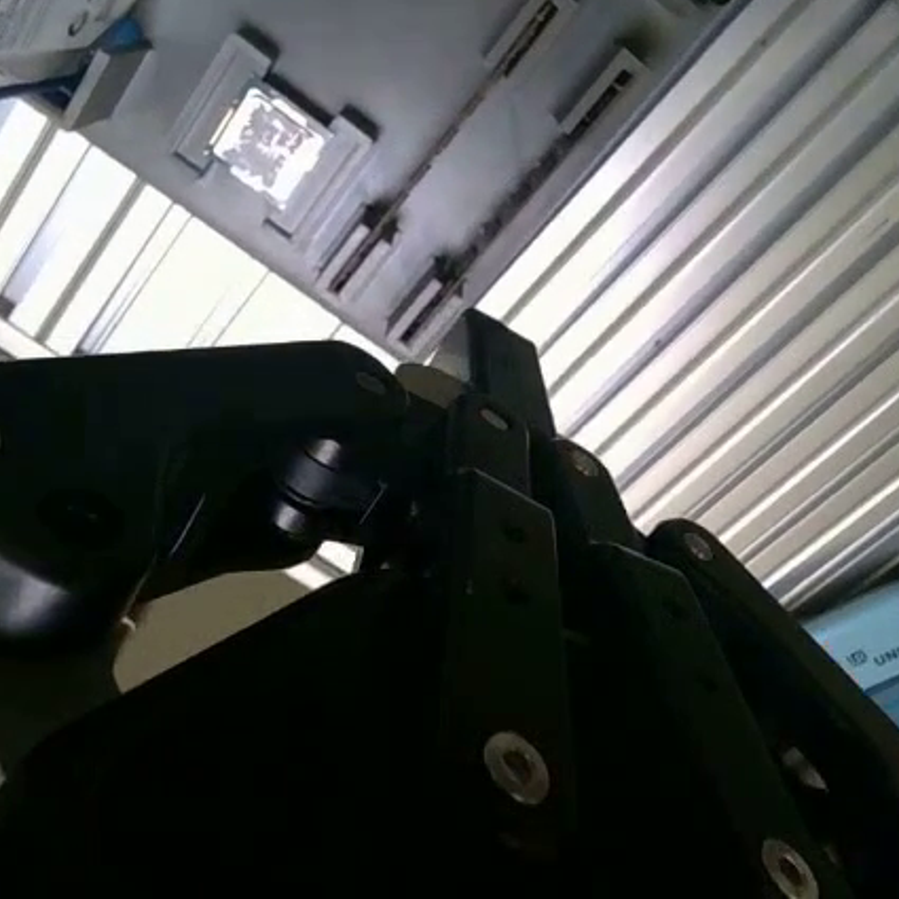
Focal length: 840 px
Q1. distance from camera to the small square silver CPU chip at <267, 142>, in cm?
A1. about 31.9 cm

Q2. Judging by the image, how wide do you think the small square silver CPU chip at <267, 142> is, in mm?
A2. about 36 mm

